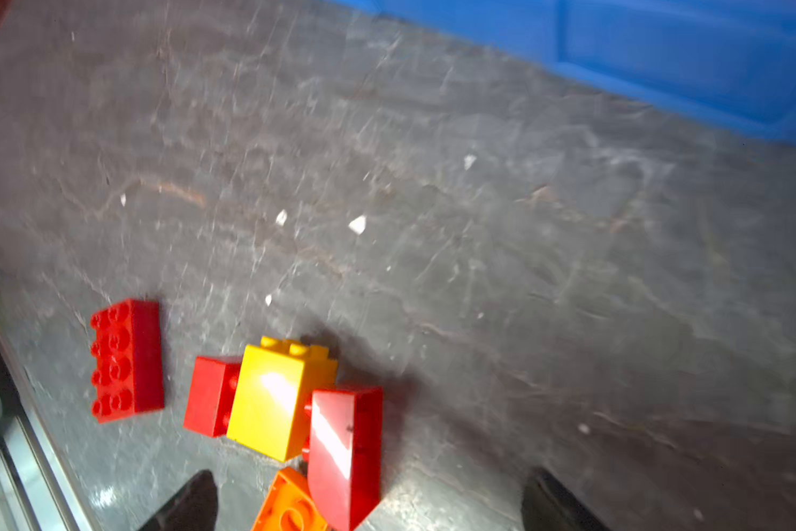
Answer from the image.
Answer right or left: where is the red sloped brick seen at [345, 454] relative to the small red brick seen at [211, 395] in the photo?
Answer:
Right.
How should the gripper move sideways to line up with the yellow brick seen at [280, 402]: to the left or to the right?
Answer:
Left.
